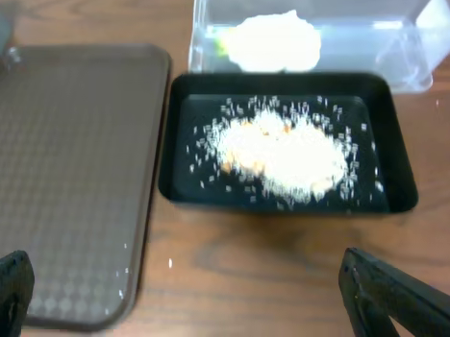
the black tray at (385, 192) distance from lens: 35.7 cm
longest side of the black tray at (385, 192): 27.7 cm
